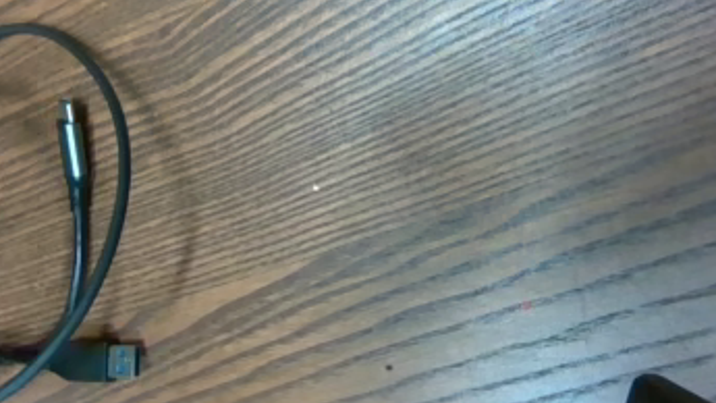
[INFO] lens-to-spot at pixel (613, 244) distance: 194 millimetres
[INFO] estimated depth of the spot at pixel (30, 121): 249 millimetres
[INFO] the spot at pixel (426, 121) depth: 200 millimetres
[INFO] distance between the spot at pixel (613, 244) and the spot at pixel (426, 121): 62 millimetres
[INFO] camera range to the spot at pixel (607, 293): 198 millimetres
